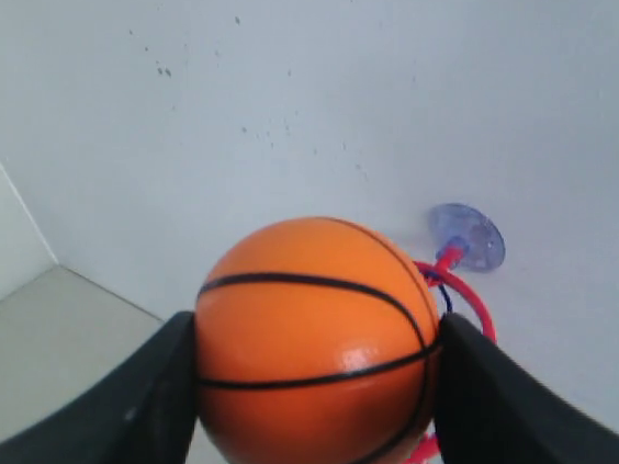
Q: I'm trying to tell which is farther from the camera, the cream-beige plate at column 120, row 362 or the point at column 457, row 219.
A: No cream-beige plate visible.
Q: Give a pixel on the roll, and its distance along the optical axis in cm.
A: No roll in this image.
